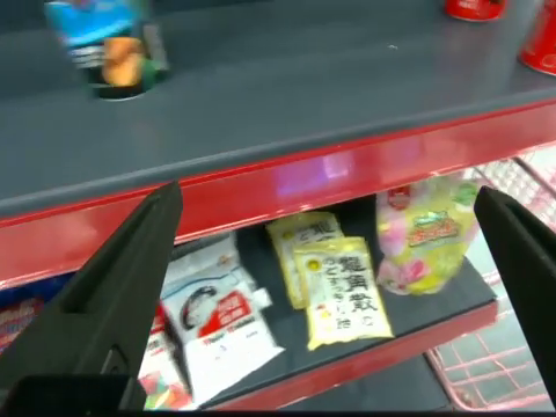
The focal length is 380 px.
Question: depth of the surface at 397,163
Report lengths in inches. Answer in JSON.
Answer: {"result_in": 10.7}

Question: depth check: the surface at 292,224 vs the surface at 165,202, which is farther
Answer in JSON.
Answer: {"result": "surface at 292,224"}

Question: Which of the surface at 312,115 or the surface at 195,334 is the shorter distance from the camera? Answer in JSON.
Answer: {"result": "surface at 312,115"}

Question: I want to know how far the surface at 292,224 is from the surface at 346,78. Report lengths in inches. Answer in JSON.
Answer: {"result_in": 17.2}

Question: depth check: the surface at 68,160 vs the surface at 346,78, which is farther
Answer in JSON.
Answer: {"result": "surface at 346,78"}

